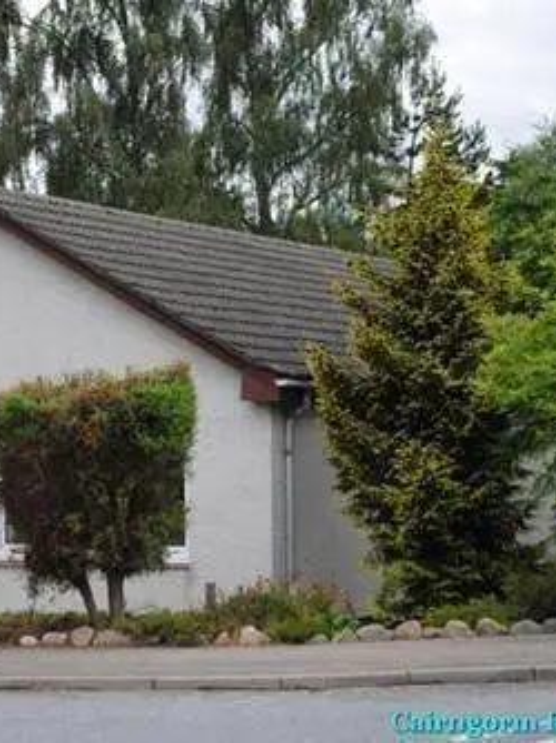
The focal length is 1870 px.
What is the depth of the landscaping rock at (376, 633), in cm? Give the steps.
Opposite edges: (356, 633), (392, 631)
Physical span ≈ 31.5 cm
Span in pixels = √((392 − 356)² + (633 − 631)²) = 36 px
Distance = focal length × physical span / span in pixels = 1870 × 31.5 / 36 = 1636.2 cm
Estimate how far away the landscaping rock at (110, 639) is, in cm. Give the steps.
Opposite edges: (93, 642), (132, 642)
Physical span ≈ 35.9 cm
Span in pixels = 132 − 93 = 39 px
Distance = focal length × physical span / span in pixels = 1870 × 35.9 / 39 = 1721.4 cm
